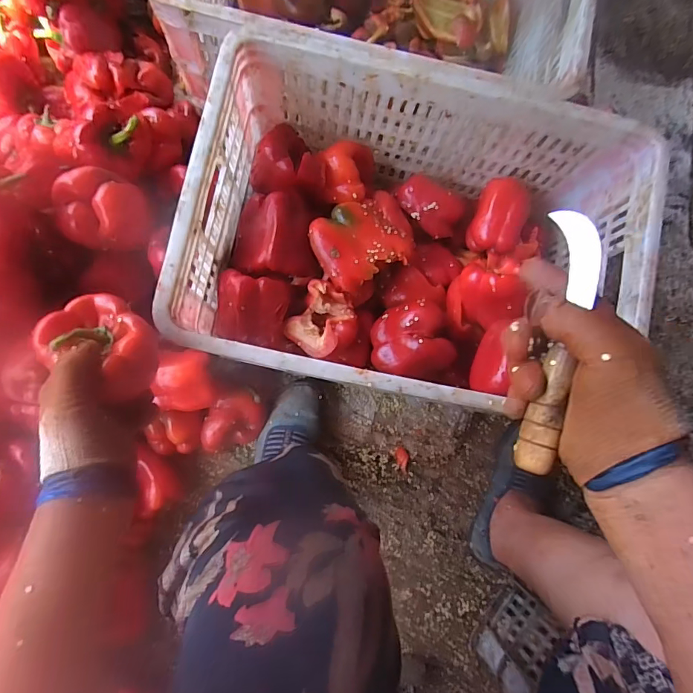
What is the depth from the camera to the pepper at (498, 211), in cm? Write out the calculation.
Edge pixels: (511, 177), (483, 252)
Real size parallel to the image plane: about 11.5 cm
Size in pixels = sqrt((511 - 483)^2 + (252 - 177)^2) = 80 px
Focal length: about 450 px
Distance from the camera = focal length * real size / size in pixels = 450 * 11.5 / 80 = 64.7 cm
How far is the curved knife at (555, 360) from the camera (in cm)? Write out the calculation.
Edge pixels: (580, 212), (539, 476)
Real size parallel to the image plane: about 18.0 cm
Size in pixels = sqrt((580 - 539)^2 + (476 - 212)^2) = 267 px
Distance from the camera = focal length * real size / size in pixels = 450 * 18.0 / 267 = 30.3 cm
